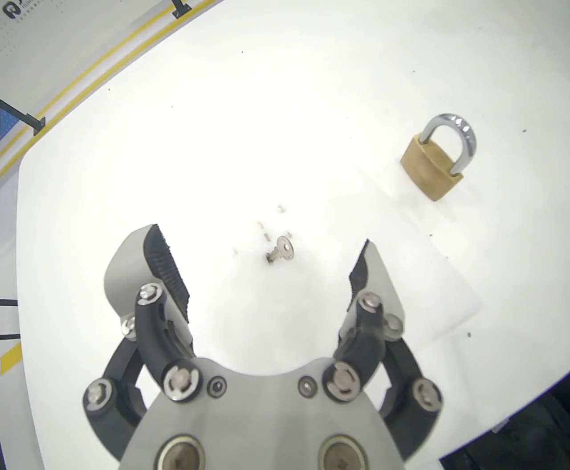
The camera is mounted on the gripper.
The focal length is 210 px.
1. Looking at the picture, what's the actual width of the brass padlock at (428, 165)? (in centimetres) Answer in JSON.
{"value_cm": 3.8}
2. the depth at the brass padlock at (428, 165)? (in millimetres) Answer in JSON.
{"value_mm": 146}
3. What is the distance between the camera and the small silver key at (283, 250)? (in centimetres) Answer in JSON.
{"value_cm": 18.1}
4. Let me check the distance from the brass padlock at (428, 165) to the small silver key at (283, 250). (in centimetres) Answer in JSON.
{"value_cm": 12.3}
